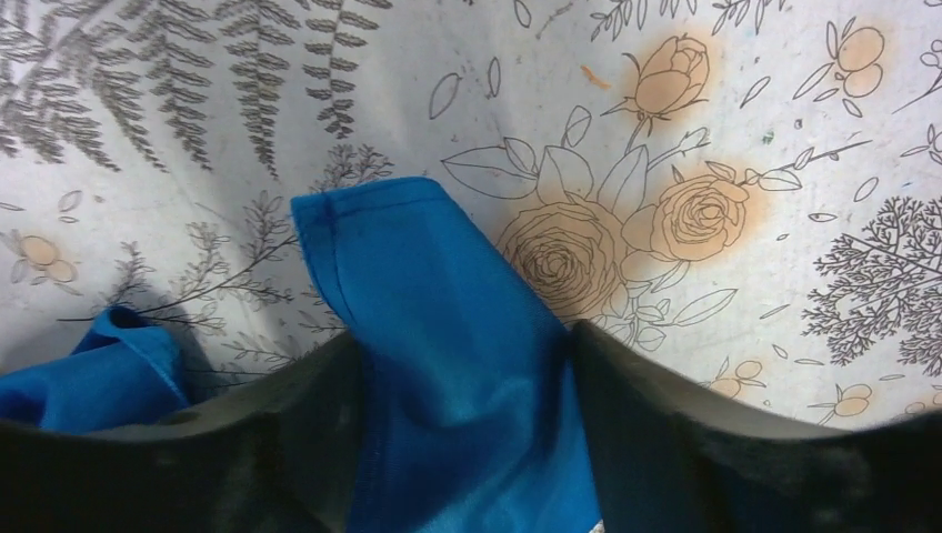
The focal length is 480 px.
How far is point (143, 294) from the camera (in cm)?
14.7
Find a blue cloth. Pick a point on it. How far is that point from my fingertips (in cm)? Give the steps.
Where the fingertips would meet: pixel (473, 331), depth ~ 14.9 cm
Blue cloth: pixel (475, 454), depth ~ 12.9 cm
Ahead = object depth - fingertip depth = 12.9 - 14.9 = -2.0 cm
Right of the fingertips ~ 0.1 cm
Down from the fingertips ~ 3.1 cm
Straight-line distance = sqrt(ahead**2 + right**2 + down**2) = sqrt((-2.0)**2 + 0.1**2 + 3.1**2) = 3.7 cm
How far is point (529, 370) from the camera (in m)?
0.132
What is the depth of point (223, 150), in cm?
12.6
